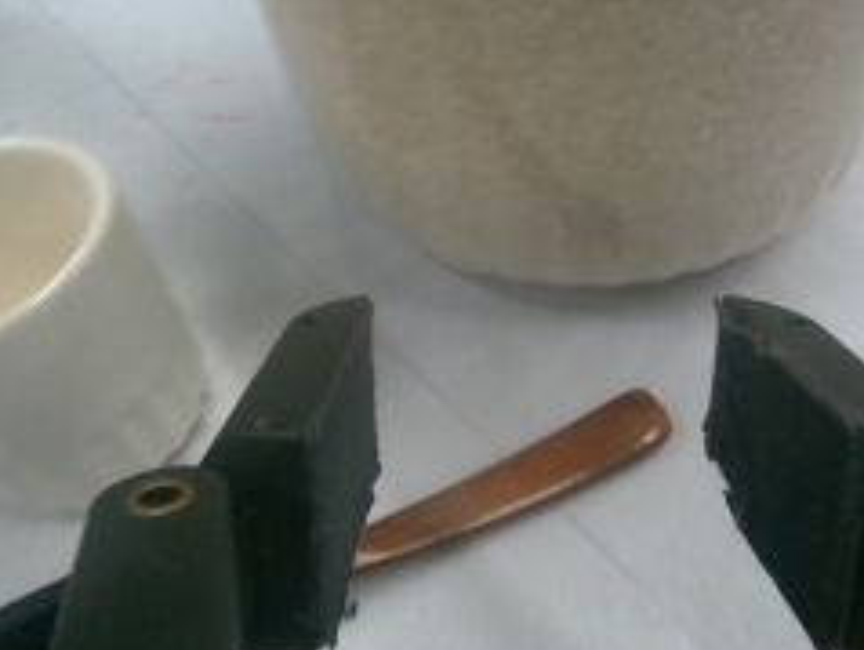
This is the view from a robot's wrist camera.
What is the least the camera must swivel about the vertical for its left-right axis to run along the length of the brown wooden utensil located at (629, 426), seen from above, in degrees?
Approx. 26 degrees.
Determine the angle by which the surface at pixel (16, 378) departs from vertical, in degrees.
Approx. 2 degrees.
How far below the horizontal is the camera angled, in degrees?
Approx. 51 degrees.
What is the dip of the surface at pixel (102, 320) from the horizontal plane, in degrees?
Approx. 88 degrees.
